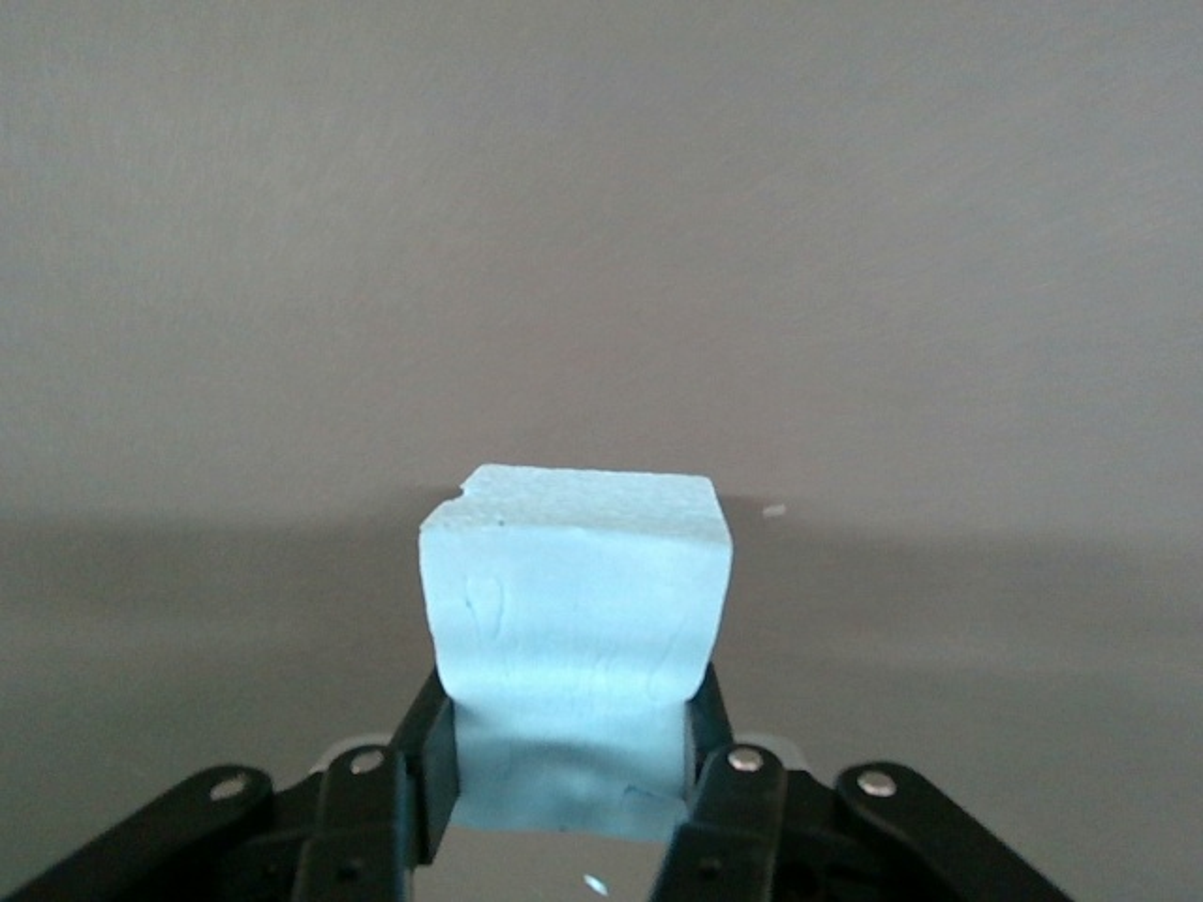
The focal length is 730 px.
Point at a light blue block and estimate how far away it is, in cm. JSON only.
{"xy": [574, 583], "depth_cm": 13.7}
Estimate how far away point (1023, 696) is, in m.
0.26
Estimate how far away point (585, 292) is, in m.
0.24
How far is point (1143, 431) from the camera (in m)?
0.25
